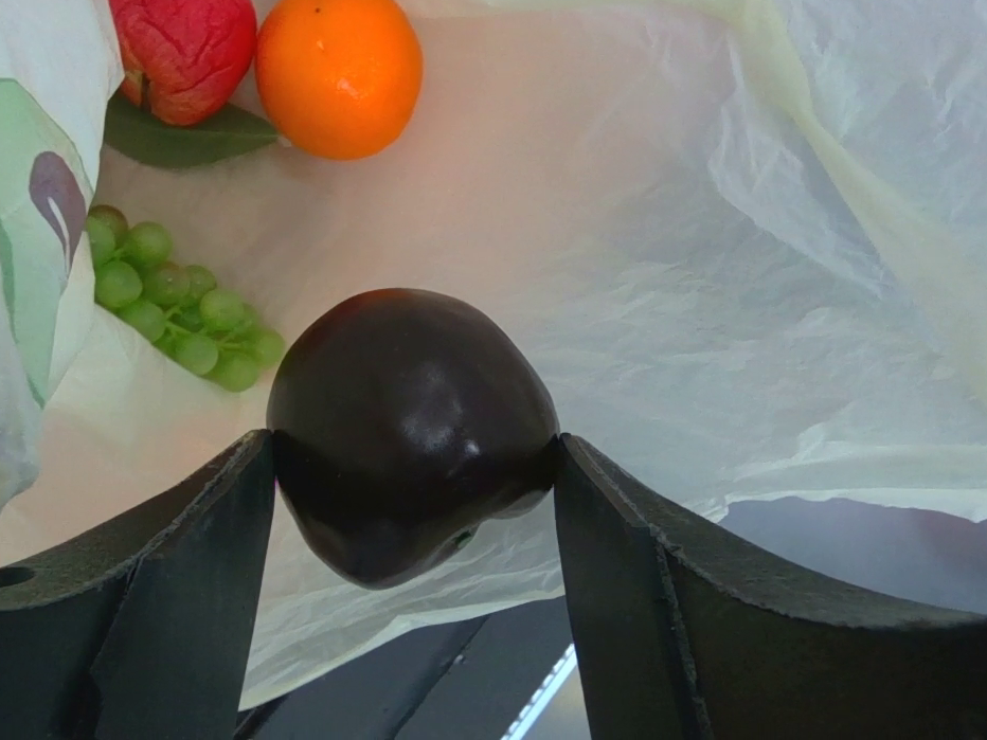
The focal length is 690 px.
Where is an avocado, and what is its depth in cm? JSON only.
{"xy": [412, 431], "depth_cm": 13.1}
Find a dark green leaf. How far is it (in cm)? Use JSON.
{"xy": [185, 138], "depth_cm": 31.3}
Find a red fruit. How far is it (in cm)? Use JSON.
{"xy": [183, 38], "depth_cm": 27.6}
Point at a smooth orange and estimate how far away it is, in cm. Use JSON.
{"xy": [339, 65], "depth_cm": 28.8}
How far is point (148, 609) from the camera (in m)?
0.079
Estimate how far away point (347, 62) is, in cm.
28.8
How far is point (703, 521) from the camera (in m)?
0.097
